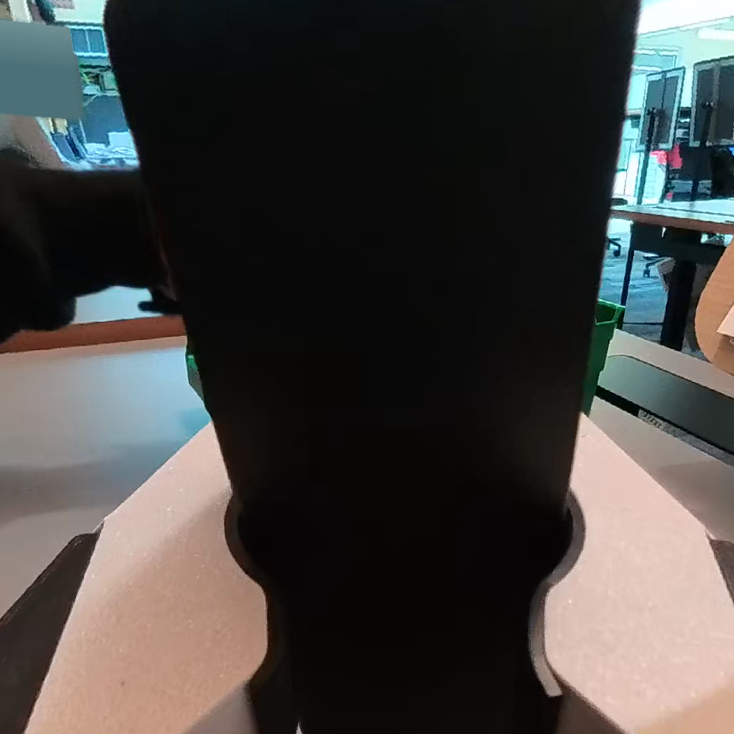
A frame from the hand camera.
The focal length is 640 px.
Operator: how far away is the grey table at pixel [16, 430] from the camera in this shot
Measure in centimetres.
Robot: 54.7 centimetres
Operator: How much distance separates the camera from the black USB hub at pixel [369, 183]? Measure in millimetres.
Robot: 70 millimetres
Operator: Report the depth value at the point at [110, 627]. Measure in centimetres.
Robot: 7.5 centimetres
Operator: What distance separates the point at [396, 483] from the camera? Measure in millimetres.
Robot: 86 millimetres
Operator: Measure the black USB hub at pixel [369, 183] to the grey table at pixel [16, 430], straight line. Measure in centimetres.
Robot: 56.3 centimetres
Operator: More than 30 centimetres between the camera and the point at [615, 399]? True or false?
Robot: true
